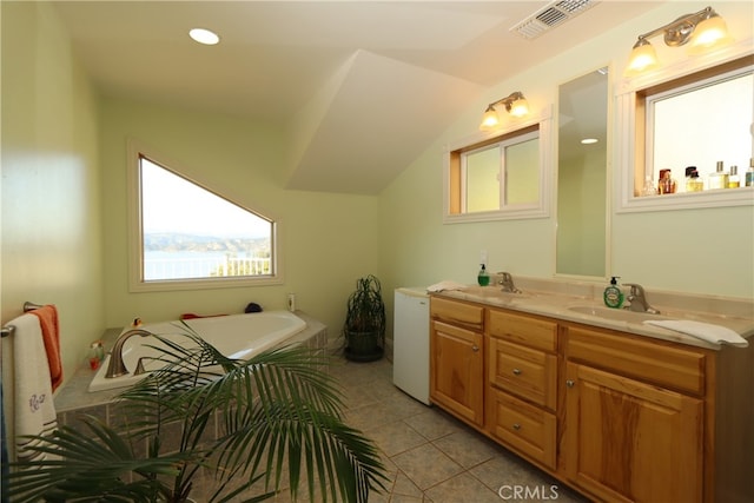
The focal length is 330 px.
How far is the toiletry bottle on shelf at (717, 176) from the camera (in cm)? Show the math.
Opposite edges: (719, 160), (719, 189)
Actual size ≈ 13.3 cm
Size in pixels = 189 − 160 = 29 px
Distance = focal length × actual size / size in pixels = 330 × 13.3 / 29 = 151.3 cm
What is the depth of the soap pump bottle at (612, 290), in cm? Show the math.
Opposite edges: (613, 276), (613, 308)
Actual size ≈ 16.9 cm
Size in pixels = 308 − 276 = 32 px
Distance = focal length × actual size / size in pixels = 330 × 16.9 / 32 = 174.3 cm
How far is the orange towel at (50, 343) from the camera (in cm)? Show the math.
Opposite edges: (37, 307), (61, 384)
Actual size ≈ 29.9 cm
Size in pixels = √((61 − 37)² + (384 − 307)²) = 81 px
Distance = focal length × actual size / size in pixels = 330 × 29.9 / 81 = 121.8 cm
